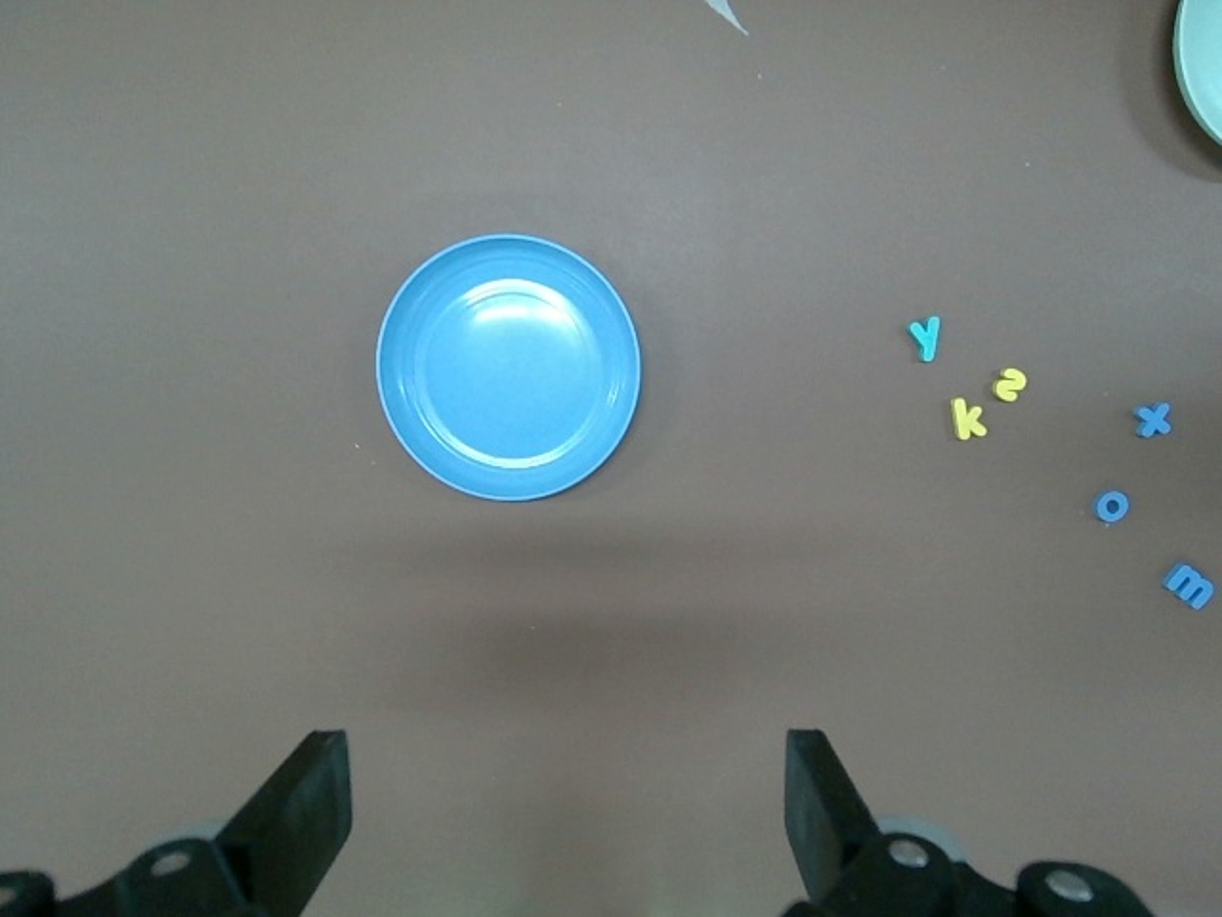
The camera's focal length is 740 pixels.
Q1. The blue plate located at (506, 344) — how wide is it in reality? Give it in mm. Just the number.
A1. 197

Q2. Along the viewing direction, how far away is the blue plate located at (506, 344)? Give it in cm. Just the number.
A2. 56.7

